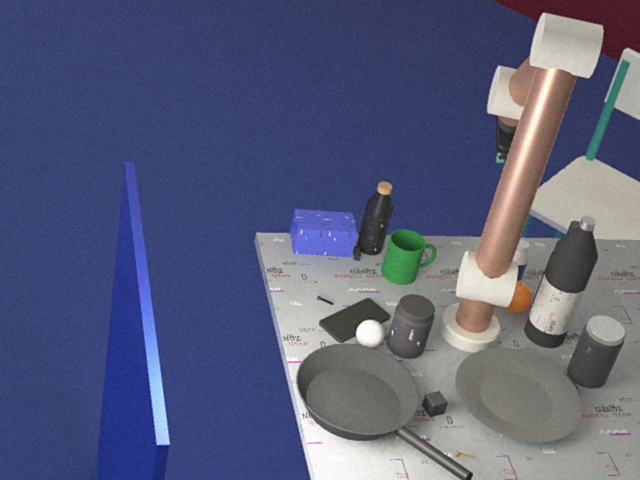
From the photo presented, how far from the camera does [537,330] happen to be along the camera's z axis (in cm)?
249.5

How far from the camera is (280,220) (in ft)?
13.131

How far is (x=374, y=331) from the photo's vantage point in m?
2.376

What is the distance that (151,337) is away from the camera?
6.805ft

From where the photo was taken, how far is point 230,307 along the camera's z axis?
3611mm

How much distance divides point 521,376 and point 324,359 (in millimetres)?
417

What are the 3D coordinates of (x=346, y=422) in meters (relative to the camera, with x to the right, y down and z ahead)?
(0.050, 0.344, 2.230)

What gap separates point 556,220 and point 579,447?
1.279 meters

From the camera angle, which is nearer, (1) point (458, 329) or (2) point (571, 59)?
(2) point (571, 59)

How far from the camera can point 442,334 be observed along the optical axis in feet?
8.120

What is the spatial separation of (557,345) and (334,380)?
0.520m

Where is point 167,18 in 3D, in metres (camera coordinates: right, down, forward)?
(-0.641, -0.931, 4.971)

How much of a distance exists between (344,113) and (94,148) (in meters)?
1.023

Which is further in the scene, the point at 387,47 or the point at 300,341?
the point at 387,47

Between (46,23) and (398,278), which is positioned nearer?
(398,278)

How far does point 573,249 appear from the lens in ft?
7.772

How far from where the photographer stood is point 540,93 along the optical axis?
2.121 metres
